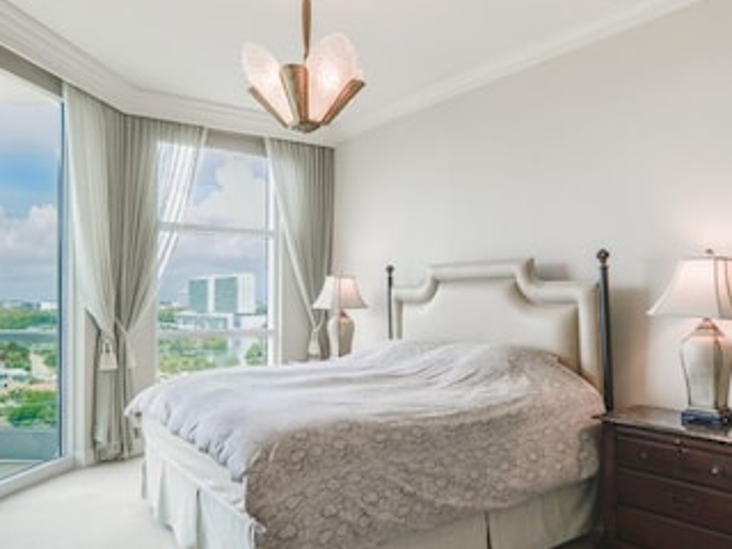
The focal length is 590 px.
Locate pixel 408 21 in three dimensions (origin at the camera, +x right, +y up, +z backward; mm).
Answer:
(235, 1479, -3601)

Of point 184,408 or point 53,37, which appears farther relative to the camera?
point 53,37

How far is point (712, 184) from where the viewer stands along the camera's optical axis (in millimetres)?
3108

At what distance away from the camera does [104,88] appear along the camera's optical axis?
4.42 m

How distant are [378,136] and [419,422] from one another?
11.1 ft

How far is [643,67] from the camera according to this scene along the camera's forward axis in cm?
342

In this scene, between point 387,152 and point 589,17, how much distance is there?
2054 mm

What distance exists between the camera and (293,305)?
5692 mm

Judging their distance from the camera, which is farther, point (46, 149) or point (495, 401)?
point (46, 149)

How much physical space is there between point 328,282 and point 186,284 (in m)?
1.26

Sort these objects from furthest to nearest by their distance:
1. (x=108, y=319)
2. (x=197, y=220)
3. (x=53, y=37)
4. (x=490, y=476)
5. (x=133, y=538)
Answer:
(x=197, y=220)
(x=108, y=319)
(x=53, y=37)
(x=133, y=538)
(x=490, y=476)

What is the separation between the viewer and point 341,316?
515 centimetres

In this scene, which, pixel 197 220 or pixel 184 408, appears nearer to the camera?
pixel 184 408

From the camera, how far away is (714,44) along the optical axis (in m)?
3.13

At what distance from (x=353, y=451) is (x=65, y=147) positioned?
3.35m

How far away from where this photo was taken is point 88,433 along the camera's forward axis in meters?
4.37

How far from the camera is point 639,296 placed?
338 centimetres

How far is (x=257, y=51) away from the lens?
268cm

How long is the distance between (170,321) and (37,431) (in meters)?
1.37

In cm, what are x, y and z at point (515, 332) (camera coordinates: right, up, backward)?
(94, -39, -379)

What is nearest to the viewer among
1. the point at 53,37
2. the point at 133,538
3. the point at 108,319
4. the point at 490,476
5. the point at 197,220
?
the point at 490,476

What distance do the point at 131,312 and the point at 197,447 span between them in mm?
2487

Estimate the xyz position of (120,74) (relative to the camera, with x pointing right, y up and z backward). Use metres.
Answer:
(-1.84, 1.47, -4.40)
